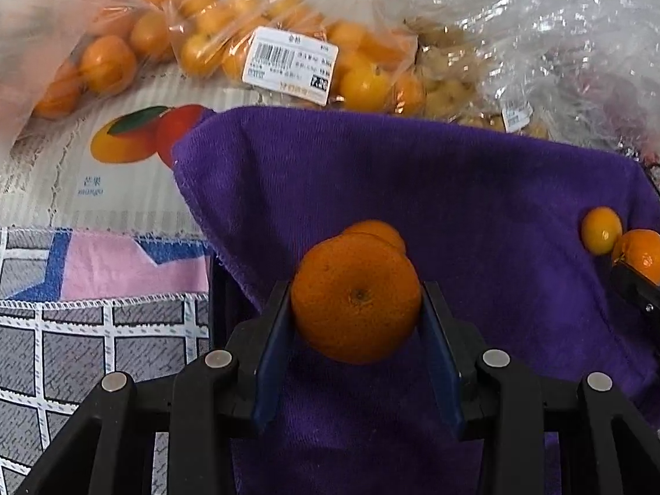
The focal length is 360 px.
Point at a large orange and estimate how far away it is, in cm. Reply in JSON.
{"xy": [353, 290], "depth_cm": 10.1}
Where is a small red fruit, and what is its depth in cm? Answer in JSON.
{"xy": [182, 119], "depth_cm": 19.3}
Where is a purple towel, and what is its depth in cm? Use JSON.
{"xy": [356, 464], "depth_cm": 12.0}
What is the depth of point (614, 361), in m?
0.176
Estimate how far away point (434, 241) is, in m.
0.189
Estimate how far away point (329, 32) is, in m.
0.199
